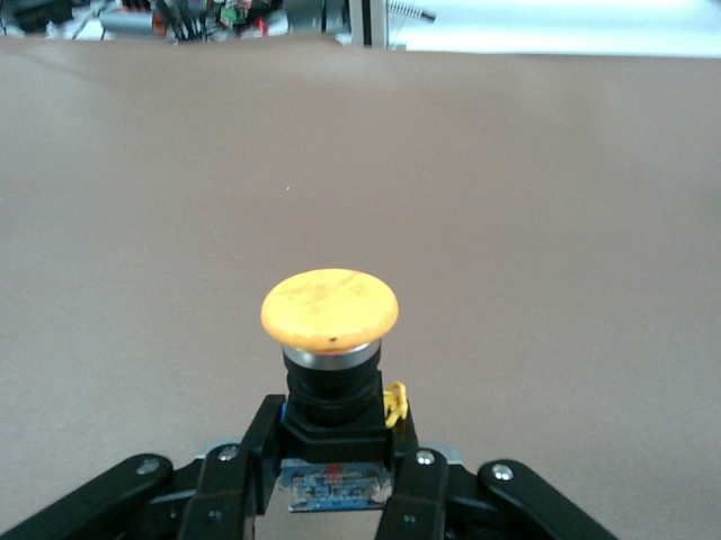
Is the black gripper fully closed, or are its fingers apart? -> Fingers apart, not fully closed
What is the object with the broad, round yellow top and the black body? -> It appears to be a mushroom-style push button.
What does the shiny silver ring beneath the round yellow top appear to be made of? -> Metal
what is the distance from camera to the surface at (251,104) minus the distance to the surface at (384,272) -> 157 mm.
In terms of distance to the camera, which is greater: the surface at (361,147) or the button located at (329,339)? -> The surface at (361,147).
